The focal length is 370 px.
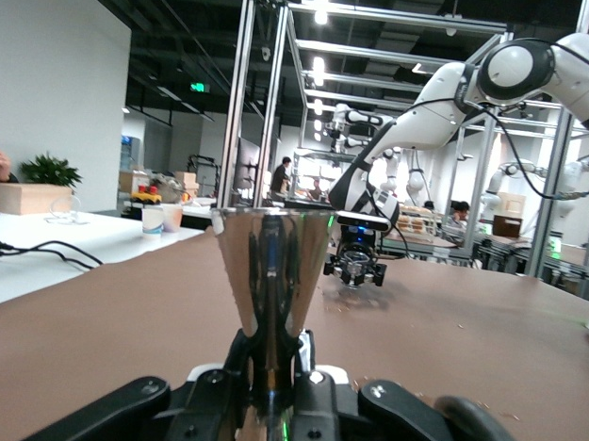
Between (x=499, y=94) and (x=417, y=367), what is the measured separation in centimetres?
52.5

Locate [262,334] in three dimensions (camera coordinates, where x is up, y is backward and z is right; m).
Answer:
(-0.037, -0.116, -0.010)

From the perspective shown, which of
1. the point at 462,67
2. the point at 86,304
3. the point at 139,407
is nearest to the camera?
the point at 139,407

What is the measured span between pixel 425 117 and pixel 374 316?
0.42 metres

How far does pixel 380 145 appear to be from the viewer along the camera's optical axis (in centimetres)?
79.7

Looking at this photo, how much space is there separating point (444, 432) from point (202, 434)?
61mm

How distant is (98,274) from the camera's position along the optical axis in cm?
64.9

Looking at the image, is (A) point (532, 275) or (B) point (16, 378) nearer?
(B) point (16, 378)

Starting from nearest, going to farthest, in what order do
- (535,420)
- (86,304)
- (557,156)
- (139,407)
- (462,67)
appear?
(139,407) < (535,420) < (86,304) < (462,67) < (557,156)

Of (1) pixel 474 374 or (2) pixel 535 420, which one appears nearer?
(2) pixel 535 420

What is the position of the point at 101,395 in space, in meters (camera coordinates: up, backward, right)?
(-0.154, -0.317, -0.170)

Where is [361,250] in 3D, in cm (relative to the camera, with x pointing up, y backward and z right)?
(-6.1, -74.8, 13.7)

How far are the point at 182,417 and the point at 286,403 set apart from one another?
43 mm

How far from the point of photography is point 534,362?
1.723 ft

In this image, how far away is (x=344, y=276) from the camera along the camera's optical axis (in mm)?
741

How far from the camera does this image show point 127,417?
0.10m

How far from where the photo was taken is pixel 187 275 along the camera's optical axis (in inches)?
28.67

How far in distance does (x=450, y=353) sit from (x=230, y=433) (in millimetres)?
492

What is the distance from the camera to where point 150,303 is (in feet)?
1.80

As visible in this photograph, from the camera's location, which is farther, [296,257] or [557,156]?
[557,156]

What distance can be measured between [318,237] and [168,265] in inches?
28.98

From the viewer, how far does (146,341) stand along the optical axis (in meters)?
0.43

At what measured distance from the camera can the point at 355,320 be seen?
0.60 meters
